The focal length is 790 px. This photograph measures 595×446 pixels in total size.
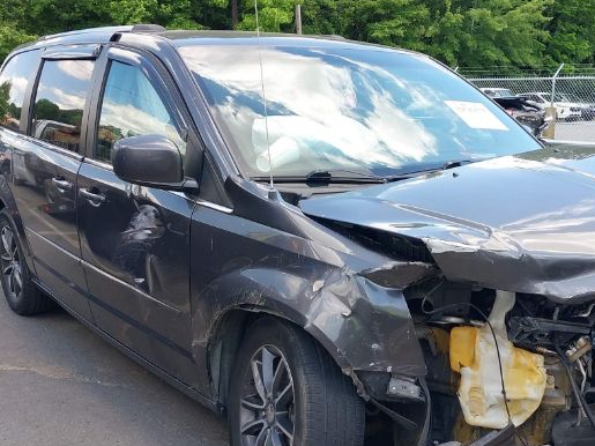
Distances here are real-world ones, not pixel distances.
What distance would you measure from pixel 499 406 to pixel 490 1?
133 feet

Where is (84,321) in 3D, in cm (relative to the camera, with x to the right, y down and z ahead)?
(-126, 59, 475)

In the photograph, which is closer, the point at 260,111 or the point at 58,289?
the point at 260,111

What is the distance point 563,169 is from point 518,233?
0.85 m

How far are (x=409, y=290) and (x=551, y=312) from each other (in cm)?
51

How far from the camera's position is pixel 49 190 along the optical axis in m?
4.82

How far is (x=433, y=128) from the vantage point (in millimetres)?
3918

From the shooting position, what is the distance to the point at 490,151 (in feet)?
12.8

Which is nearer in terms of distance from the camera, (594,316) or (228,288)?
(594,316)

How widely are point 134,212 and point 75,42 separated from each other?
158 cm

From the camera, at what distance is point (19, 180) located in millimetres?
5400

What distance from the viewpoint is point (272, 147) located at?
11.3 feet

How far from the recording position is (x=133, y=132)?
3.95 m

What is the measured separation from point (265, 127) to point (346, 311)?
1.12 metres

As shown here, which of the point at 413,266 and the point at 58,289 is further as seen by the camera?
the point at 58,289

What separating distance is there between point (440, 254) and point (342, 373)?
0.61 m

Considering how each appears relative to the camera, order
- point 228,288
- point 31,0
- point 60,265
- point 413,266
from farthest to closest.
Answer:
point 31,0 → point 60,265 → point 228,288 → point 413,266

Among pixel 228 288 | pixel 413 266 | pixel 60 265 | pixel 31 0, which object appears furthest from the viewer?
pixel 31 0

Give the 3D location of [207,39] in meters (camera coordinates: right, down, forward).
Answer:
(-0.44, -0.91, 4.04)

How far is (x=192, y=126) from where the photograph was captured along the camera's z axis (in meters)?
3.49

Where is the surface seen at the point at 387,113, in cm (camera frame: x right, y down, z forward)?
(44, -53, 386)

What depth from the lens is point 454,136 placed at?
3.93 meters

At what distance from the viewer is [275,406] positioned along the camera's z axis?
3.04m
